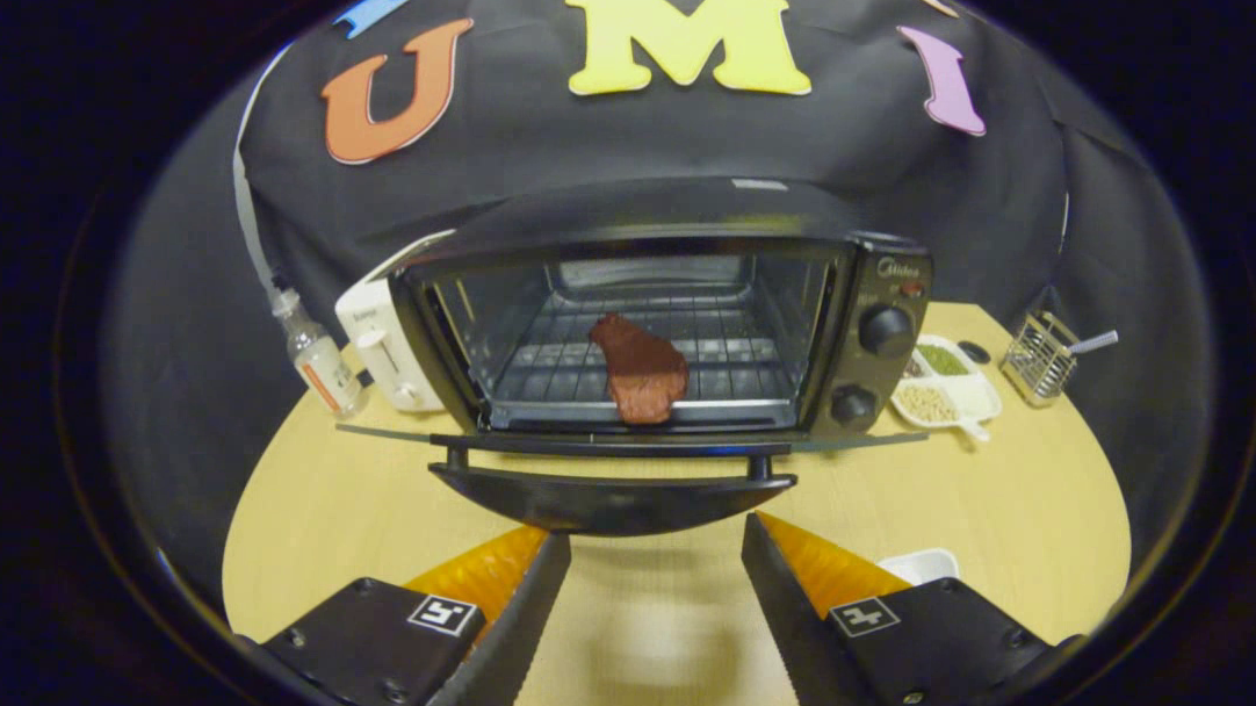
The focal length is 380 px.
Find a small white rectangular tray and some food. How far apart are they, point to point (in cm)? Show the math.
Small white rectangular tray: pixel (969, 391), depth: about 29.9 cm
Food: pixel (644, 360), depth: about 28.0 cm
Difference across the image: about 34.5 cm
Depth difference = 29.9 - 28.0 = 1.9 cm
Straight-line distance = sqrt(difference across the image^2 + depth difference^2) = sqrt(34.5^2 + 1.9^2) = 34.6 cm
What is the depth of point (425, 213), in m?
0.429
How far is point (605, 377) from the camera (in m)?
0.302
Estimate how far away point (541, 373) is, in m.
0.304
